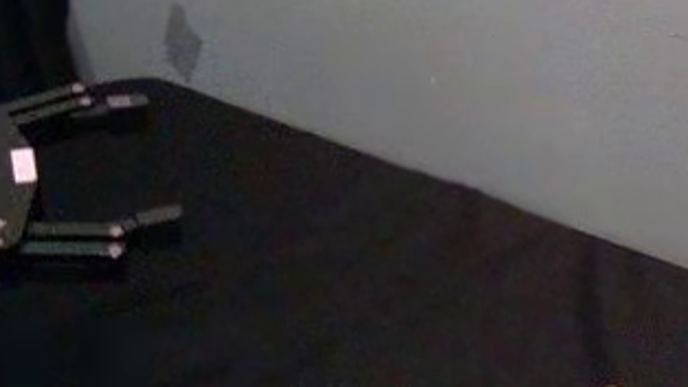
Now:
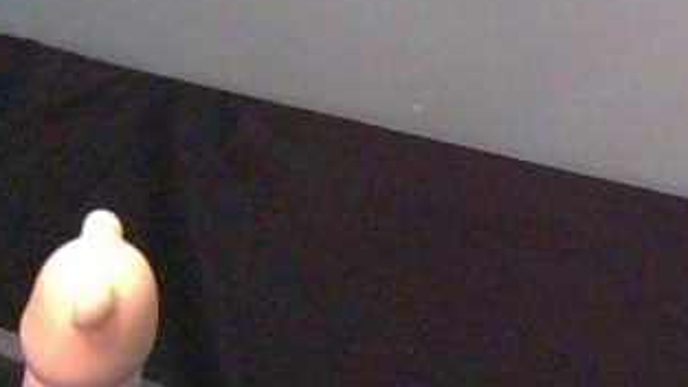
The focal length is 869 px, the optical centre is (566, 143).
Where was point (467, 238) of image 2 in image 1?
out of view
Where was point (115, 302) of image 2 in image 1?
moved
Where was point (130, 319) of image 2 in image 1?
moved
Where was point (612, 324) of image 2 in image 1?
out of view
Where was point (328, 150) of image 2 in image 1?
out of view
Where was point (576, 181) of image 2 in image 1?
out of view
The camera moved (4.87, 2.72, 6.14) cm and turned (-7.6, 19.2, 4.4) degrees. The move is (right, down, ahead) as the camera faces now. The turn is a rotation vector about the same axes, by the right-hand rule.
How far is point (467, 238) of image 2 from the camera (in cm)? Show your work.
Same point in image 1: out of view, so can't triangulate
Depth ~ 37.4 cm
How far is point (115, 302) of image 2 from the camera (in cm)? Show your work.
Same point in image 1: it moved, so can't triangulate
Depth ~ 11.5 cm
